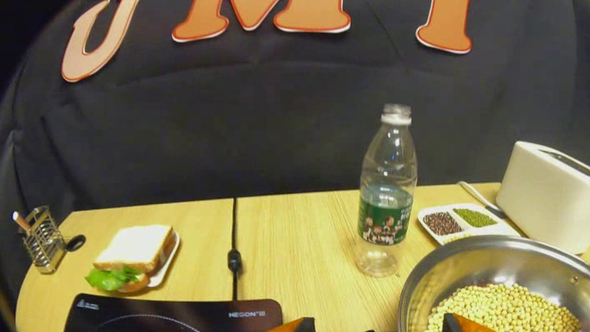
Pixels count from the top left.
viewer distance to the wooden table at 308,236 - 37.6 centimeters.
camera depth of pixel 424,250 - 31.8 centimeters.
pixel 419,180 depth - 63.3 centimeters.
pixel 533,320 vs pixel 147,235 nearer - Pixel 533,320.
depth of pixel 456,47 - 49.2 centimeters.
